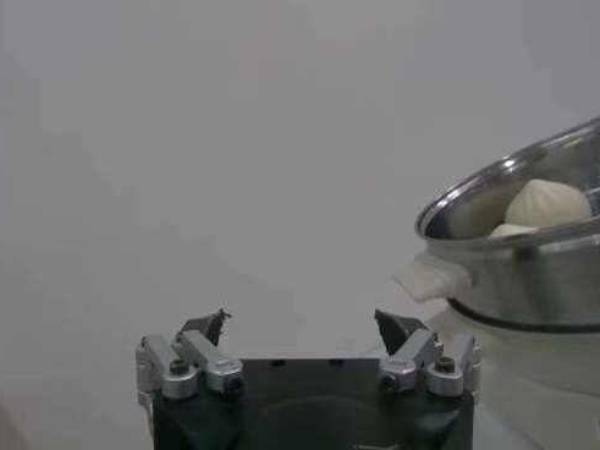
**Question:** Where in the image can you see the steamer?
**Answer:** column 571, row 269

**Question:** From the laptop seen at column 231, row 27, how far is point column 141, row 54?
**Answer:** not in this picture

